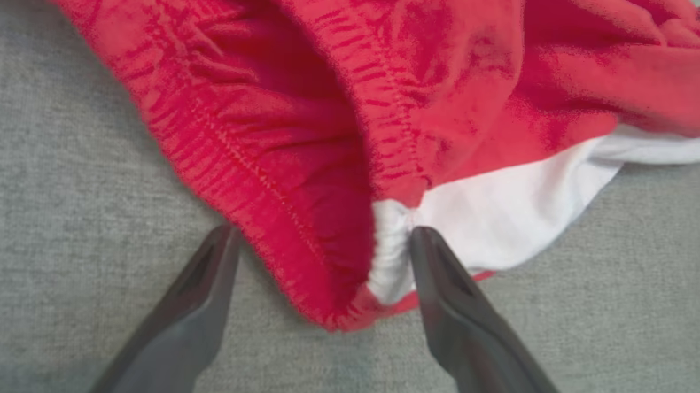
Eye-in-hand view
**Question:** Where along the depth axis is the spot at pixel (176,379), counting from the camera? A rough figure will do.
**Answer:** 7 centimeters

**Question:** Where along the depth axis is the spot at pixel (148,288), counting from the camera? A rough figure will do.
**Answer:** 9 centimeters

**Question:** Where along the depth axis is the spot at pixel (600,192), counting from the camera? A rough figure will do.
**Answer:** 18 centimeters

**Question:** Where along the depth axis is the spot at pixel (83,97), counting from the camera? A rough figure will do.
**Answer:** 9 centimeters

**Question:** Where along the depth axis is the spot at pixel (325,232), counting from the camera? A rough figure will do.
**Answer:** 11 centimeters

